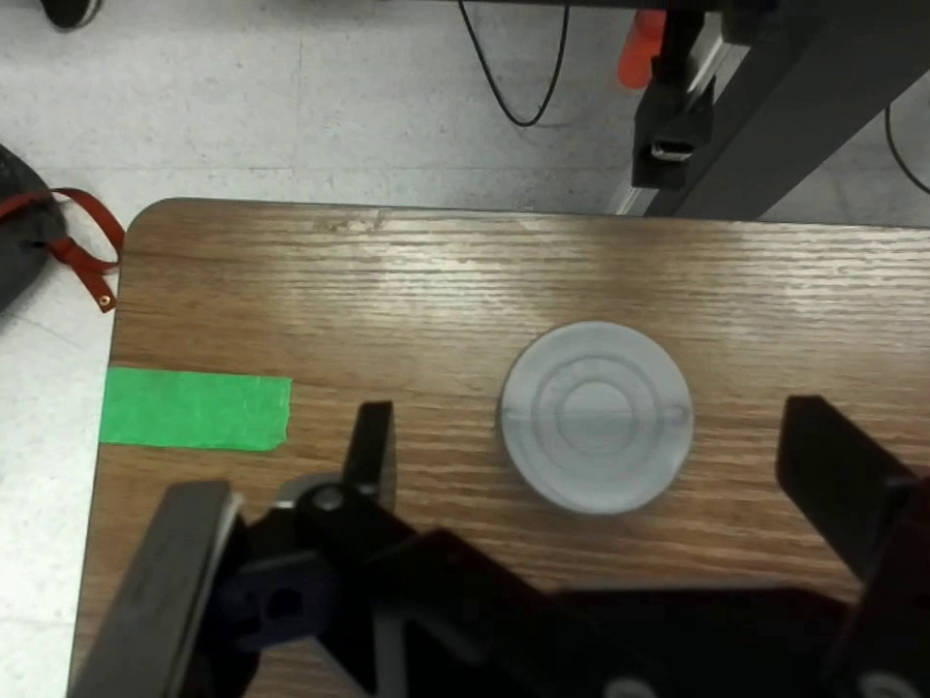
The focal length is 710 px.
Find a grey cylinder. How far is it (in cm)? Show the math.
Pixel: (597, 418)
Edges: (508, 373), (684, 461)
Size in pixels = √((684 − 508)² + (461 − 373)²) = 197 px
Real size ≈ 4.5 cm
Distance from the camera = focal length × real size / size in pixels = 710 × 4.5 / 197 = 16.2 cm
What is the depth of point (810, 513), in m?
0.149
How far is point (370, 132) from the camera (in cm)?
97.3
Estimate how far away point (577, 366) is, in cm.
16.6
